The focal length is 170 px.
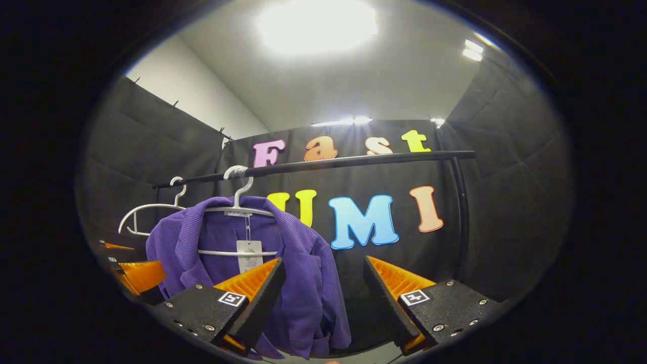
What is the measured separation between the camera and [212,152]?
109.5 cm

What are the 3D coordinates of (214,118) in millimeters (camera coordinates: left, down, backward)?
(1336, -930, -1471)

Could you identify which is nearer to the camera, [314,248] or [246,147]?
[314,248]

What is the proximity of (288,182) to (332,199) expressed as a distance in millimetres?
322

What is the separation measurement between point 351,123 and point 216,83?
6.756ft

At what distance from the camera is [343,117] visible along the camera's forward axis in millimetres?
2564

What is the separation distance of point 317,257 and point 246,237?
15.0 centimetres

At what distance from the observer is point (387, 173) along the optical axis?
879 mm

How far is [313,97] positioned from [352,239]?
90.03 inches

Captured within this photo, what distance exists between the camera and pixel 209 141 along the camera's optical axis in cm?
106.3

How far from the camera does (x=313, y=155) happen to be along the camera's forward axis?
3.453 feet

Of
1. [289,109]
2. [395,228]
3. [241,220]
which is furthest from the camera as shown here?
[289,109]

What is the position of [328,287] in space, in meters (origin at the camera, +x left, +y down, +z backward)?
(-0.010, 0.256, -0.294)

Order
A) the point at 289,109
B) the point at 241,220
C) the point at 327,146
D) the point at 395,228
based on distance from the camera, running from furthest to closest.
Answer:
the point at 289,109, the point at 327,146, the point at 395,228, the point at 241,220

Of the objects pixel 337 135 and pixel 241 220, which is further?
pixel 337 135

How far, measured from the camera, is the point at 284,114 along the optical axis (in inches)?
97.45

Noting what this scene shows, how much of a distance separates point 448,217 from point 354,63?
207.7cm

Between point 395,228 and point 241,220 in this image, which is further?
point 395,228

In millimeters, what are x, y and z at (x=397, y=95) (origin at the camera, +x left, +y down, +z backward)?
(-1105, -1546, -1911)

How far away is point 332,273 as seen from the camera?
1.032 ft

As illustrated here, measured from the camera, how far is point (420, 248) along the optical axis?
0.645m

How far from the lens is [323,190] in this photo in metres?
0.913

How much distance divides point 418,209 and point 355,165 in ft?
2.222
